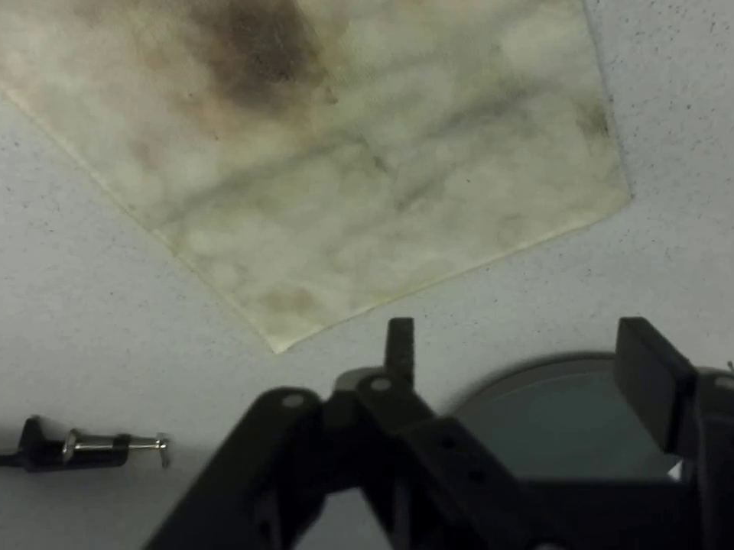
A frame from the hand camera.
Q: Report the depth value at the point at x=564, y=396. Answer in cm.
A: ~51.0 centimeters
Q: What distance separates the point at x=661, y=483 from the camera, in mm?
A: ~92 millimeters
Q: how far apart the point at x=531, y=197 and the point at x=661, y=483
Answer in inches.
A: ~11.7 inches
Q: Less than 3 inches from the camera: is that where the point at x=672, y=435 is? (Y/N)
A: N
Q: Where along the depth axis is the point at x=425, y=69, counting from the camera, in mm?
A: ~309 millimeters
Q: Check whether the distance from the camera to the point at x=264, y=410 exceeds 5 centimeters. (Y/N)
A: Y
